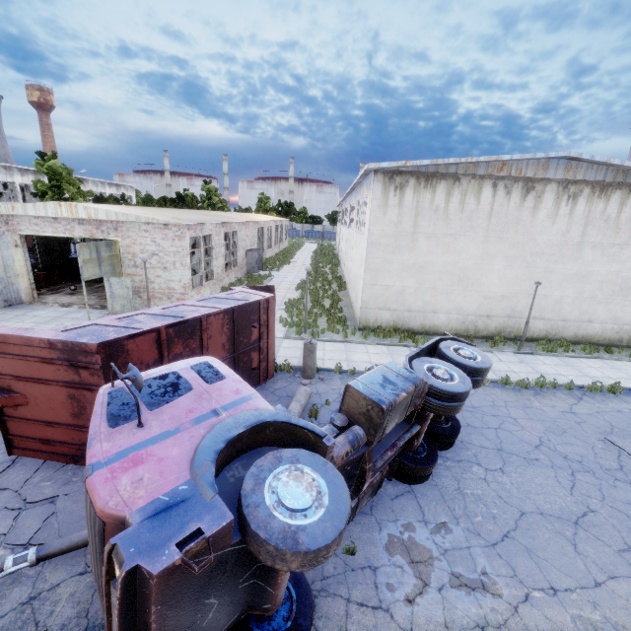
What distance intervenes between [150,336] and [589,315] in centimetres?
2003

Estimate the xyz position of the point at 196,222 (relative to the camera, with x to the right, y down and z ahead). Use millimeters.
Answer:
(-7025, -5509, 18656)

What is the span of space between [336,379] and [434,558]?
6580 mm

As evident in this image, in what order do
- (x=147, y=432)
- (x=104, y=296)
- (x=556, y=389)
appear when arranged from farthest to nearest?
(x=104, y=296), (x=556, y=389), (x=147, y=432)

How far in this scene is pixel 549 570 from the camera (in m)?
5.57

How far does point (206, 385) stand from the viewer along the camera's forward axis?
4855 mm

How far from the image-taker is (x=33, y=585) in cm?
493

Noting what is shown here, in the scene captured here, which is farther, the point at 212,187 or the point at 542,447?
the point at 212,187

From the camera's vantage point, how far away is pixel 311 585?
514cm

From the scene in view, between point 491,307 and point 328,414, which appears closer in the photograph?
point 328,414

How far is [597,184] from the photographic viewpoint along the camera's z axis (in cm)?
1445

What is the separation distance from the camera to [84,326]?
23.0 ft

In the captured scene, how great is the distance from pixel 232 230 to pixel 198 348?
19.4 metres

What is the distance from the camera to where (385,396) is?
5.17m

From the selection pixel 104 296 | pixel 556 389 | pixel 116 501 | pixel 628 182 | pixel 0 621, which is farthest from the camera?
pixel 104 296

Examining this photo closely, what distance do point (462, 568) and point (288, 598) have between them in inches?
122

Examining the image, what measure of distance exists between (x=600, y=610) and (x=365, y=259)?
13.3 metres

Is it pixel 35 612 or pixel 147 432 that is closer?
pixel 147 432

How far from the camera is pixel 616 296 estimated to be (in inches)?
627

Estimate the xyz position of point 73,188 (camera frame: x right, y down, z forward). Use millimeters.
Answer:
(-22141, -11589, 28859)

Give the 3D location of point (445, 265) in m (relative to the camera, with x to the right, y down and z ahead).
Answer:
(6.48, -2.49, 15.77)

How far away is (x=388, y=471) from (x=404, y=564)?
191 cm

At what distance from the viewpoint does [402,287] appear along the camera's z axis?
53.1 ft
